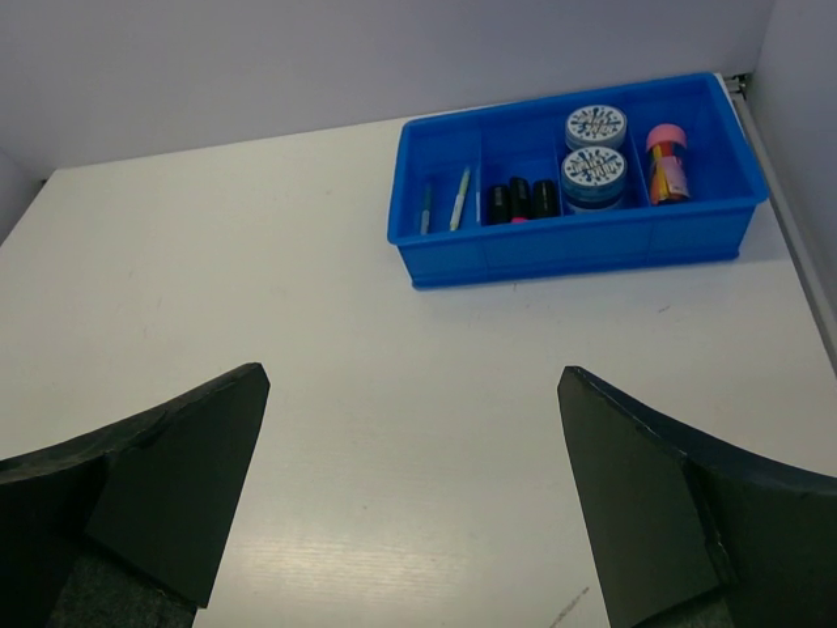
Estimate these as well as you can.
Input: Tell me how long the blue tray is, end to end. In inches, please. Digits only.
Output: 13.7
